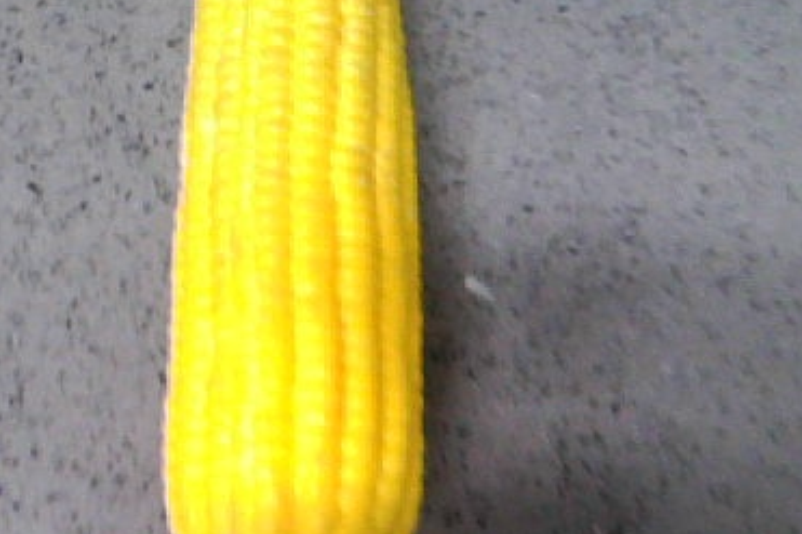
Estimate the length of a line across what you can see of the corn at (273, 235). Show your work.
True size ≈ 4.8 cm
Opposite edges: (176, 235), (418, 235)
Size in pixels = 418 - 176 = 242 px
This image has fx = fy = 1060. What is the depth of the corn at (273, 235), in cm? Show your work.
Distance = focal length · true size / size in pixels = 1060 · 4.8 / 242 = 21.0 cm
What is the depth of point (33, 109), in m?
0.26
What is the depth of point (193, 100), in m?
0.22
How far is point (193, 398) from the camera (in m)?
0.20
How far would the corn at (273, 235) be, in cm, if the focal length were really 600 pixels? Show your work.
Distance = focal length · true size / size in pixels = 600 · 4.8 / 242 = 11.9 cm
